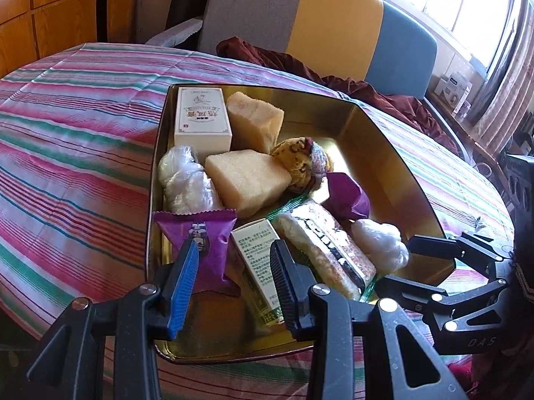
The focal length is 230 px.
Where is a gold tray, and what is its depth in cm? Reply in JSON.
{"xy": [382, 147], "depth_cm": 25.8}
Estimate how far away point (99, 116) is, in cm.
27.5
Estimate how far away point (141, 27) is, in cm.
106.0
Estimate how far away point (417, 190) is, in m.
0.20
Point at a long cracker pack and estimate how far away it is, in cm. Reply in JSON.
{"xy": [325, 248], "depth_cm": 15.5}
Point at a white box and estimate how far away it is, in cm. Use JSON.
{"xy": [201, 117], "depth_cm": 21.1}
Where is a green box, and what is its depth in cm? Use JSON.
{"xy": [258, 267], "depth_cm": 14.1}
